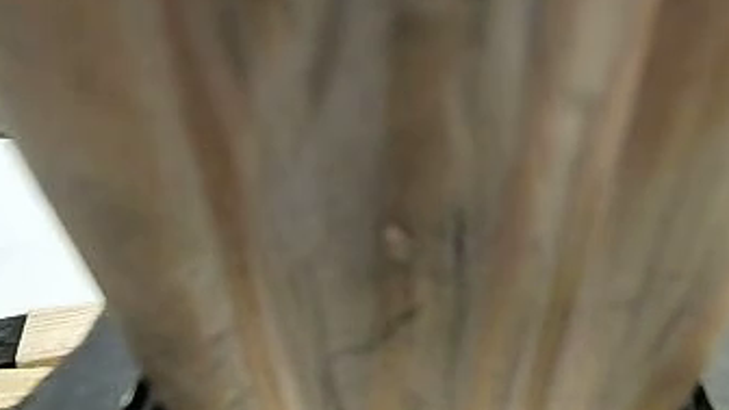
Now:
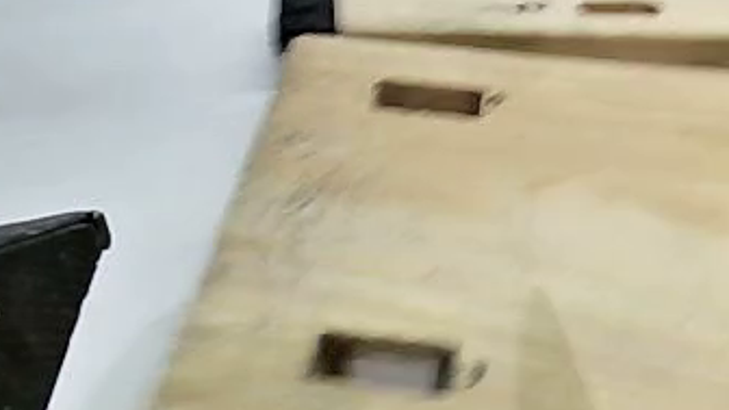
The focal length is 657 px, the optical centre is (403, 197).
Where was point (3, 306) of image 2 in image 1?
on the gripper
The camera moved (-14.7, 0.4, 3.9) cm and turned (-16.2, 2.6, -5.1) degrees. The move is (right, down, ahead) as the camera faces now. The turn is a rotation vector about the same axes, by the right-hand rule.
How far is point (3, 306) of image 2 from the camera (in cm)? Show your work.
Match in image 1: it moves with the camera, so can't triangulate
Depth by eye ≈ 7.4 cm
